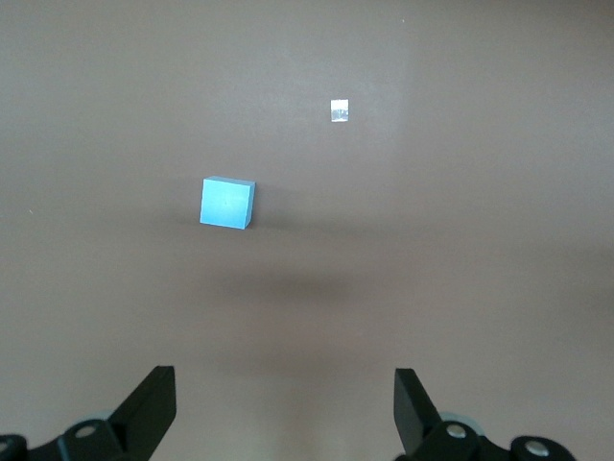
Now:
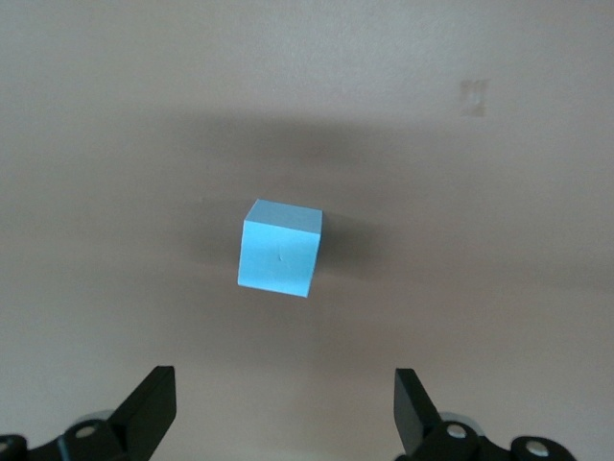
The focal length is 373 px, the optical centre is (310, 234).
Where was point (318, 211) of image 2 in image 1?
[253, 182]
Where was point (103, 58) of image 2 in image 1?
[119, 90]
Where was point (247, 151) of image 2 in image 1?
[206, 144]
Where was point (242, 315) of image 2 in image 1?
[204, 262]
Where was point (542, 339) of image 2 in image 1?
[411, 269]
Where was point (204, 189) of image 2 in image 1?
[179, 170]
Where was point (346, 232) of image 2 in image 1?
[272, 197]
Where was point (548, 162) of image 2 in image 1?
[389, 147]
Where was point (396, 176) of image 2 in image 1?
[300, 158]
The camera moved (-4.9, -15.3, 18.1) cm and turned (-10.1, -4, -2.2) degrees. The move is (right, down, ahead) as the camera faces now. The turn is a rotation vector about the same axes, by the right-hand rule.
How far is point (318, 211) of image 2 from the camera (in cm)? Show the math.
Match in image 1: (253, 182)
Lens distortion: small
Corrected for the turn = (253, 182) rotated by (10.1, 4, 2.2) degrees = (281, 112)
Parallax in y = 112 - 211 = -99 px
Pixels from centre = 112 - 234 = -122 px
Depth = (focal length * move down - pixels from centre * move ahead) / parallax = (373 * (-15.3) - (-122) * 18.1) / (-99) = (-5706.9 - (-2208.2)) / (-99) = -3498.7 / (-99) = 35.3 cm
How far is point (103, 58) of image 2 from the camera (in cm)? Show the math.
Match in image 1: (119, 90)
Lens distortion: small
Corrected for the turn = (119, 90) rotated by (10.1, 4, 2.2) degrees = (143, 7)
Parallax in y = 7 - 58 = -51 px
Pixels from centre = 7 - 234 = -227 px
Depth = (focal length * move down - pixels from centre * move ahead) / parallax = (373 * (-15.3) - (-227) * 18.1) / (-51) = (-5706.9 - (-4108.7)) / (-51) = -1598.2 / (-51) = 31.3 cm
